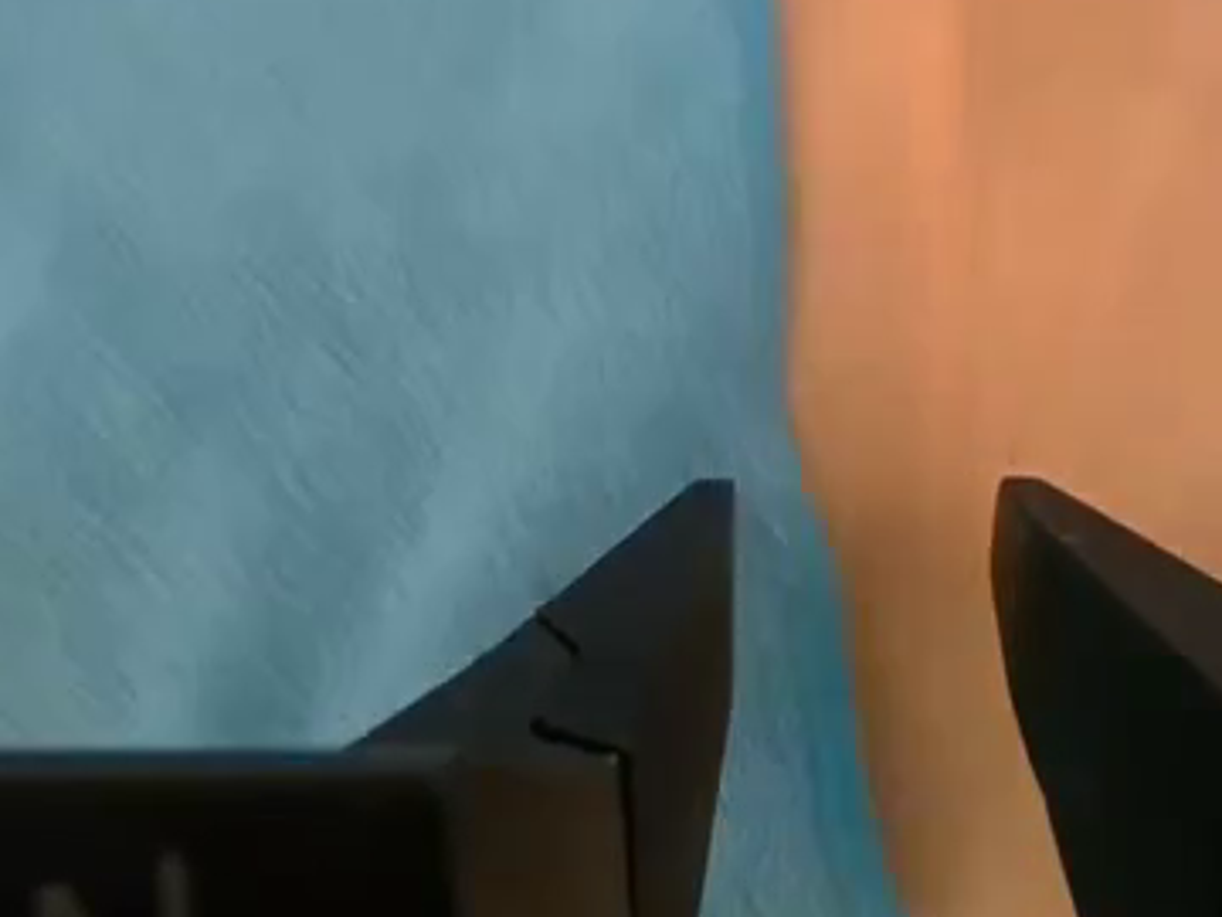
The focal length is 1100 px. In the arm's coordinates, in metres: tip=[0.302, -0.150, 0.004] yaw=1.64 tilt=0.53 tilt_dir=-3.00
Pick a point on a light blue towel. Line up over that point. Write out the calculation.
Light blue towel: pixel (222, 178)
Going straight down, the gripper lands at: (854, 546)
Offset right in the image ≈ -0.074 m
Offset up in the image ≈ 0.044 m
Image right, in the arm's axes = (cos(yaw), sin(yaw)) = (cos(1.64), sin(1.64)) = (-0.069, 0.998)
Image up, in the arm's axes = (-sin(yaw), cos(yaw)) = (-0.998, -0.069)
Move = offset right × image right + offset up × image up = -0.074 × (-0.069, 0.998) + 0.044 × (-0.998, -0.069) = (-0.039, -0.077) m
Goal = tip + move = (0.302, -0.150) + (-0.039, -0.077) = (0.263, -0.227) m
Length of the move = √((-0.039)² + (-0.077)²) = 0.086 m
Lined up to begin with (within 0.02 m)? 0.086 ≥ 0.02, so no
